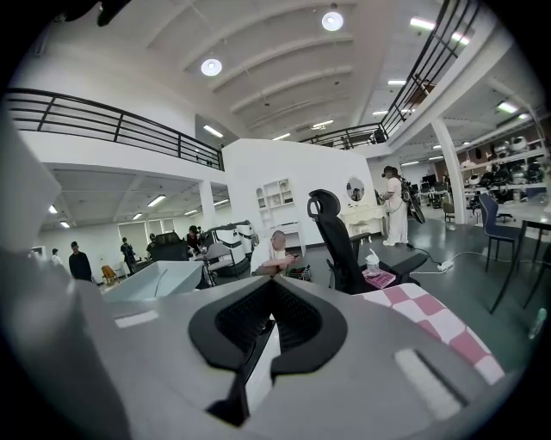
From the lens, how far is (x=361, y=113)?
15.800 feet

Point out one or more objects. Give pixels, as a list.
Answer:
- pan [156, 279]

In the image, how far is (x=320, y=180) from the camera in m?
3.124

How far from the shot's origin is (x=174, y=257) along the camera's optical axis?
148.7cm

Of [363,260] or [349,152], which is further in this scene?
[349,152]

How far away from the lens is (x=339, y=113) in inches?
234.69

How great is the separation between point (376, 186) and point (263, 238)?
4.636 metres

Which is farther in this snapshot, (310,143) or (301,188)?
(310,143)

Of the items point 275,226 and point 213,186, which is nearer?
point 275,226

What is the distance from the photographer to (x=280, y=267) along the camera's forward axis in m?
1.741

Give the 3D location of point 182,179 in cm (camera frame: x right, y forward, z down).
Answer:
(-224.7, 276.0, -91.7)

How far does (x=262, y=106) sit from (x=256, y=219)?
18.794 ft

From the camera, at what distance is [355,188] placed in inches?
115.36

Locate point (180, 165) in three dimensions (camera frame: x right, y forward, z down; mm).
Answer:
(-2215, 2601, -1216)

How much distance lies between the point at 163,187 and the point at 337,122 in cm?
922.8

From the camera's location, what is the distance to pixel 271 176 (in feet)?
11.429

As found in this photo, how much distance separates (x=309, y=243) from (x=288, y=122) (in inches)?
277.41

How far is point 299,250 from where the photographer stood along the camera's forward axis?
3344mm
